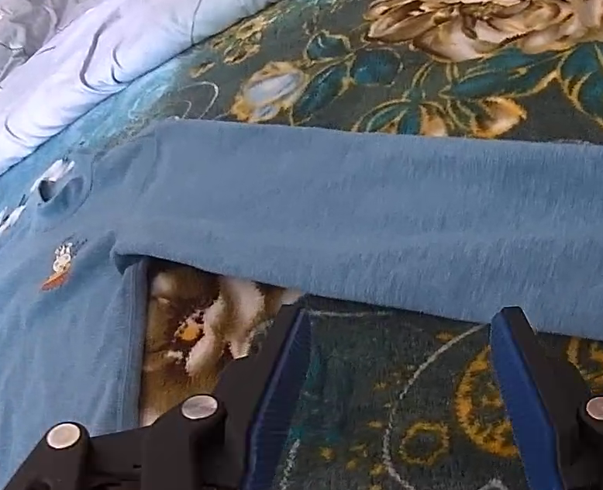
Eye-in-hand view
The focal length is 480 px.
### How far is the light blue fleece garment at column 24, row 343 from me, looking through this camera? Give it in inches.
Roughly 12.8 in.

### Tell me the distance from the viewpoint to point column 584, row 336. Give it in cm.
Somewhere near 14.7 cm.

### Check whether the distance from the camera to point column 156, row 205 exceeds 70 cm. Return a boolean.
false

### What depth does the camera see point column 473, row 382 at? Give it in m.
That's 0.164 m.

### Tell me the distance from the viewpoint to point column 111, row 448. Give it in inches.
Its depth is about 3.1 in.

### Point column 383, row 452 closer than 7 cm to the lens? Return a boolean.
false

